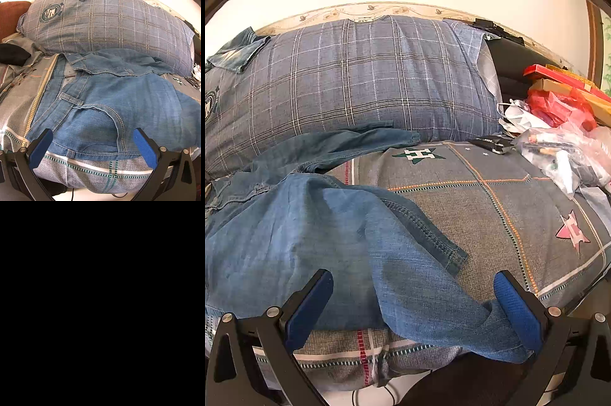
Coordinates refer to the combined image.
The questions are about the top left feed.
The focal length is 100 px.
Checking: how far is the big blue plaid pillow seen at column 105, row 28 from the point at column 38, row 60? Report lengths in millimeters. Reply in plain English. The distance separating the big blue plaid pillow seen at column 105, row 28 and the point at column 38, row 60 is roughly 361 millimeters.
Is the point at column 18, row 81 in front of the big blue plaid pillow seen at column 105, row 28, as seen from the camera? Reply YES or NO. YES.
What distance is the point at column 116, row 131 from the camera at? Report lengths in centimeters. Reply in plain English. The point at column 116, row 131 lies at roughly 14.0 centimeters from the camera.
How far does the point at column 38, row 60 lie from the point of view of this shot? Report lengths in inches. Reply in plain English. The point at column 38, row 60 sits 13.3 inches from the camera.
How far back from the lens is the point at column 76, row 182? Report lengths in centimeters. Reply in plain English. The depth of the point at column 76, row 182 is 9.8 centimeters.
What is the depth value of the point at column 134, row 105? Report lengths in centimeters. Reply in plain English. From the viewpoint of this photo, the point at column 134, row 105 is 17.9 centimeters away.
